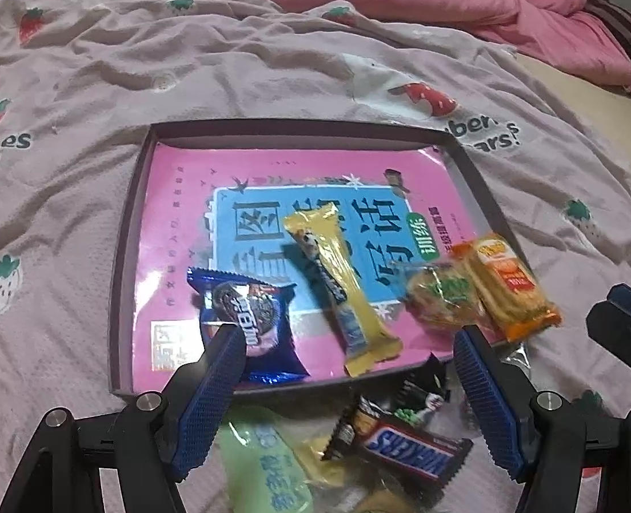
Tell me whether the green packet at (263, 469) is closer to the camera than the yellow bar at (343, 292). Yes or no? yes
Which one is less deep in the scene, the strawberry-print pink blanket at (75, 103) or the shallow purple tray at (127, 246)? the shallow purple tray
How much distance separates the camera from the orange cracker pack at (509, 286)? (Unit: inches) approximately 8.8in
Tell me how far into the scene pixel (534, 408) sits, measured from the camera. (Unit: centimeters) approximately 6.8cm
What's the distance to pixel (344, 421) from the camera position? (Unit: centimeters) approximately 15.6cm
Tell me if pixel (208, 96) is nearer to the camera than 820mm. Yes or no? yes
